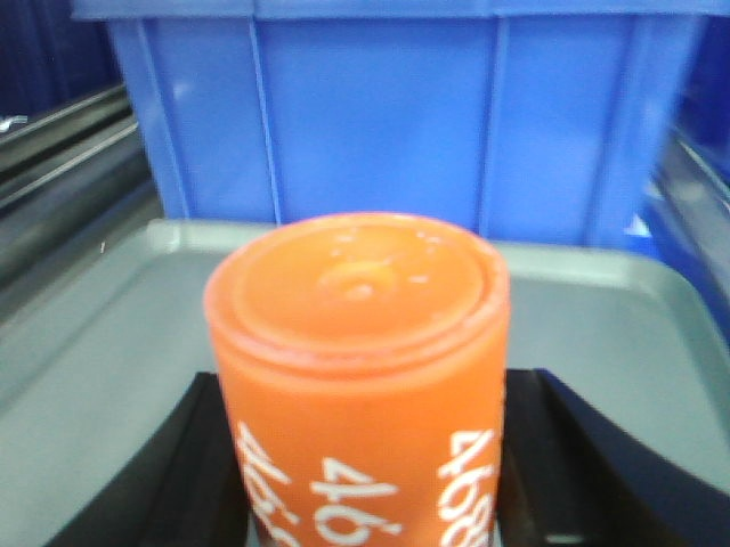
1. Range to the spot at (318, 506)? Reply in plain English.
The distance between the lens and the spot at (318, 506) is 77 mm.
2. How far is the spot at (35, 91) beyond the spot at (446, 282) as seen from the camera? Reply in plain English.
Along the optical axis, the spot at (35, 91) is offset behind the spot at (446, 282) by 578 mm.
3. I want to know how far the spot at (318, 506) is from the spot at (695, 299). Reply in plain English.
The Euclidean distance from the spot at (318, 506) to the spot at (695, 299) measures 294 mm.
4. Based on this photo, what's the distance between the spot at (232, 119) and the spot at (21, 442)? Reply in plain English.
The distance from the spot at (232, 119) to the spot at (21, 442) is 220 mm.
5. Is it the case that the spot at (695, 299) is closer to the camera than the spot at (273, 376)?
no
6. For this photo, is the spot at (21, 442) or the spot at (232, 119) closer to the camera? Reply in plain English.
Between the spot at (21, 442) and the spot at (232, 119), the one closer to the camera is the spot at (21, 442).
